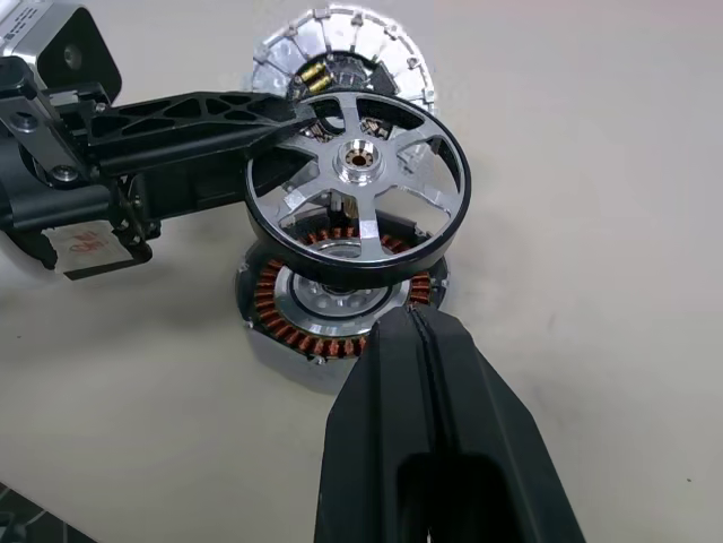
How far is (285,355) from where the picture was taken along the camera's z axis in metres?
0.205

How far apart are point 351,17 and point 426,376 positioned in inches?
6.67

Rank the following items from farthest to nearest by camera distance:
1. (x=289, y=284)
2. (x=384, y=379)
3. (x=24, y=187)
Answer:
(x=289, y=284) → (x=24, y=187) → (x=384, y=379)

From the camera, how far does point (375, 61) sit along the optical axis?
188 mm

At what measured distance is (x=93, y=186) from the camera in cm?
13.8

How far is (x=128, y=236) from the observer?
0.155 m

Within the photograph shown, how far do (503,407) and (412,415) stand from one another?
1.4 cm

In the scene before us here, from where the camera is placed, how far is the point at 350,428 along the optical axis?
6.5cm

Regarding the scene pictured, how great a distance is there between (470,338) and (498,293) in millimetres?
153

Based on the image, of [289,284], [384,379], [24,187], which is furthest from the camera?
[289,284]

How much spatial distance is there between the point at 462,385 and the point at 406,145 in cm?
10.3

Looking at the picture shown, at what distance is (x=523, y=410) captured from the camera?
6.8 cm

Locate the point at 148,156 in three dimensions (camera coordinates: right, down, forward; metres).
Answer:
(-0.065, -0.036, 0.140)

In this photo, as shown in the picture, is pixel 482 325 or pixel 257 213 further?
pixel 482 325

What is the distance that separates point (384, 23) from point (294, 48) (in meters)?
0.040

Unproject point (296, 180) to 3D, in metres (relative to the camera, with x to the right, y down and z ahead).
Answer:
(-0.020, -0.031, 0.154)

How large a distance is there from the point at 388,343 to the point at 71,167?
11.7 centimetres

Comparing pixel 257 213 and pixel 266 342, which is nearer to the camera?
pixel 257 213

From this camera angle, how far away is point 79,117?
139 millimetres

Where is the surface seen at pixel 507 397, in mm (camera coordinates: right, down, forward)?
(24, 20, 69)

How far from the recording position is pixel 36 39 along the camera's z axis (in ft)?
0.482

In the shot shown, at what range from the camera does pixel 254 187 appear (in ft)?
0.484
